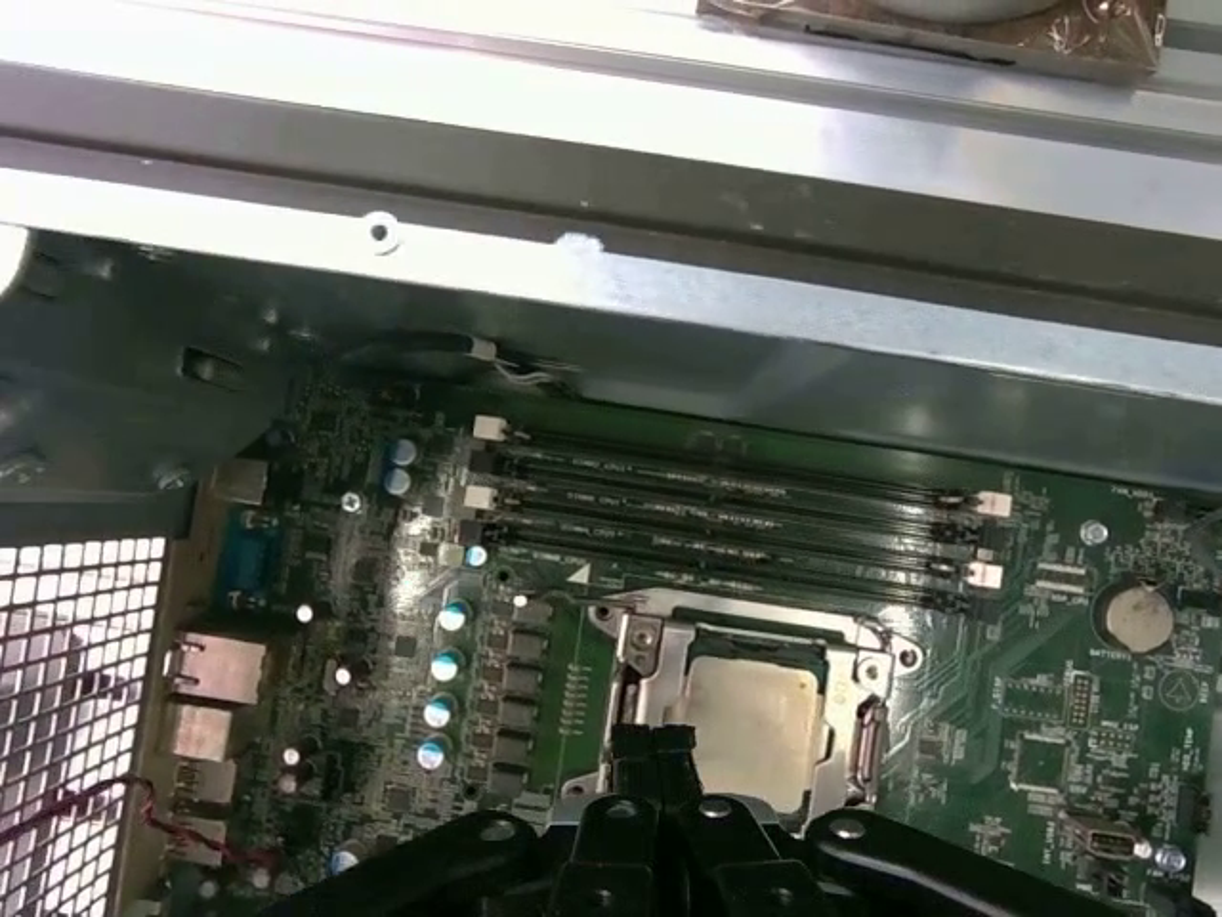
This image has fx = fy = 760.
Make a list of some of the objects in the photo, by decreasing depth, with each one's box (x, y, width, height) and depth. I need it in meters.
green motherboard: [172, 378, 1050, 539], 0.233 m
black RAM slot: [498, 432, 474, 78], 0.232 m
black RAM slot: [500, 531, 472, 82], 0.232 m
blue silver capacitor: [388, 439, 30, 29], 0.227 m
blue silver capacitor: [382, 468, 30, 29], 0.226 m
blue silver capacitor: [437, 600, 35, 34], 0.224 m
blue silver capacitor: [430, 650, 34, 34], 0.223 m
blue silver capacitor: [327, 841, 40, 34], 0.223 m
blue silver capacitor: [422, 693, 34, 37], 0.223 m
blue silver capacitor: [416, 736, 35, 36], 0.222 m
red wire: [0, 774, 271, 91], 0.203 m

